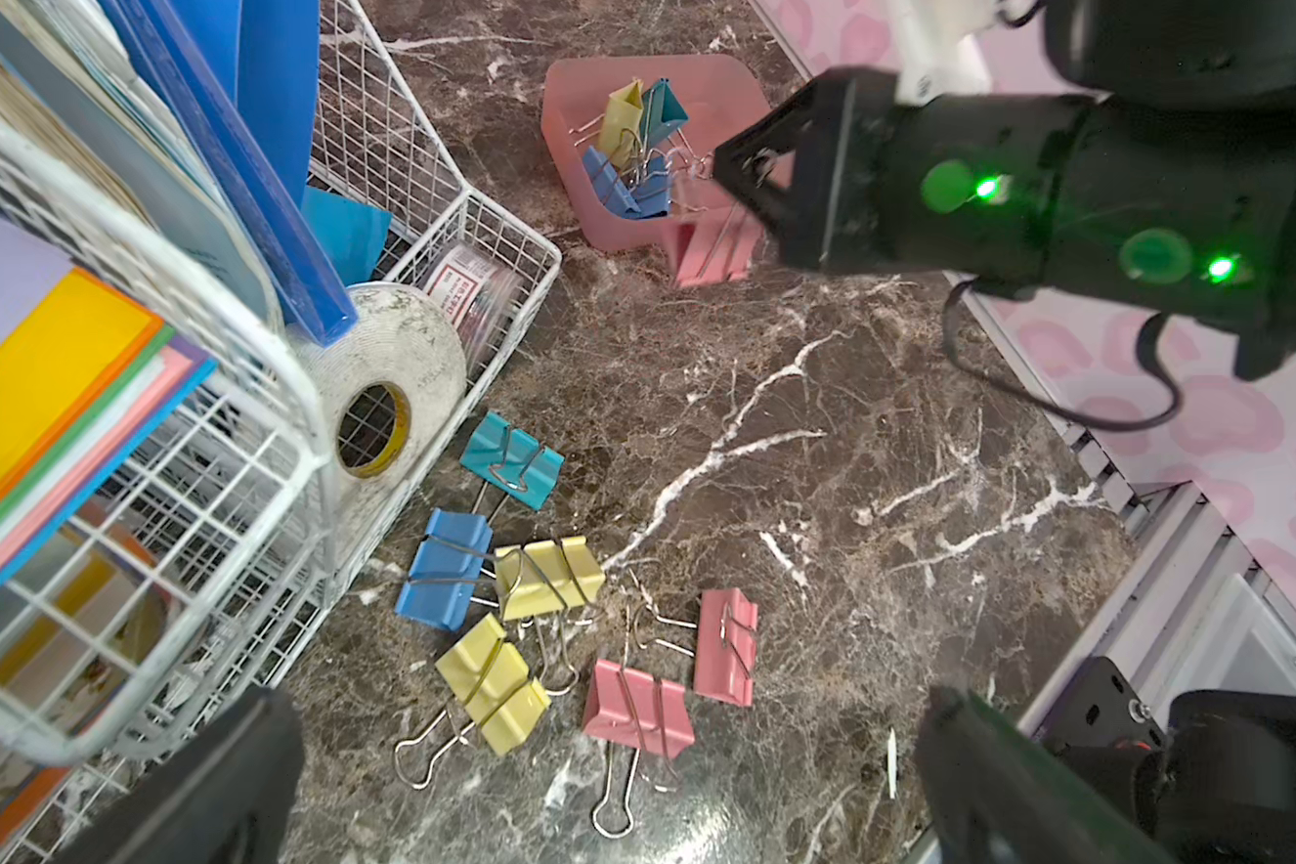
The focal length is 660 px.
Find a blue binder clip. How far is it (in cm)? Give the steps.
Position in the image: (528, 467)
Endpoints: (466, 449), (547, 498)
Apparent size = sqrt((547 - 466)**2 + (498 - 449)**2) = 95 px
Physical size ~ 5.0 cm
Depth = focal length * physical size / apparent size = 660 * 5.0 / 95 = 34.7 cm
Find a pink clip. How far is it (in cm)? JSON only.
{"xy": [730, 614], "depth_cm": 35.6}
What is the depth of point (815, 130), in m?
0.229
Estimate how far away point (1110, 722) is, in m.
0.422
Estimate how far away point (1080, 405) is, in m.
0.618
